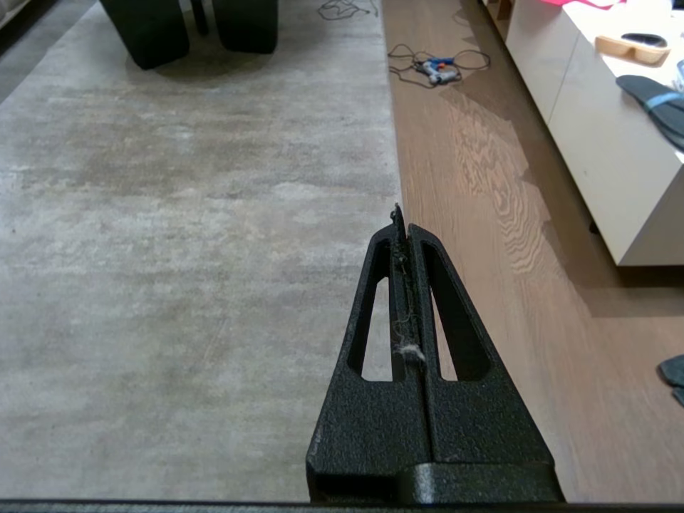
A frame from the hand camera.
[INFO] point (106, 420) depth: 93.2cm
[INFO] larger camera distance point (610, 200) or point (66, 32): point (66, 32)
[INFO] point (497, 304) distance from lens: 108.8cm
[INFO] point (429, 26) camera distance: 210.5cm
[INFO] range to point (204, 490): 82.8cm
[INFO] d(point (610, 200), point (7, 35)): 242.7cm
